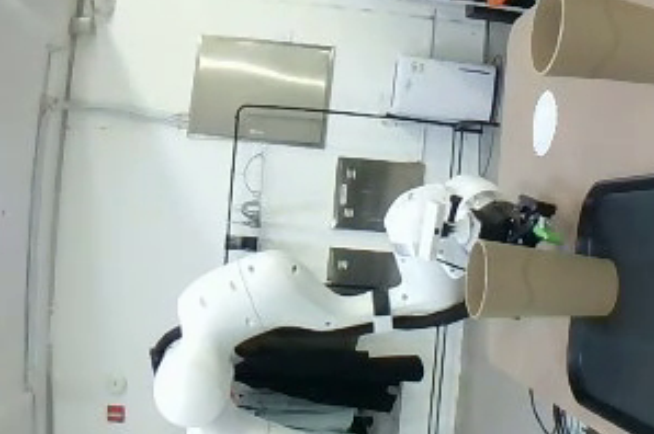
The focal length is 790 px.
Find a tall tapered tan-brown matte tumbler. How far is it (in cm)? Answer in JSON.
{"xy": [510, 283], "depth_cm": 81.8}
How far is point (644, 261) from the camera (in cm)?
79.9
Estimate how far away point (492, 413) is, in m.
4.226
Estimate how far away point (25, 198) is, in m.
4.076
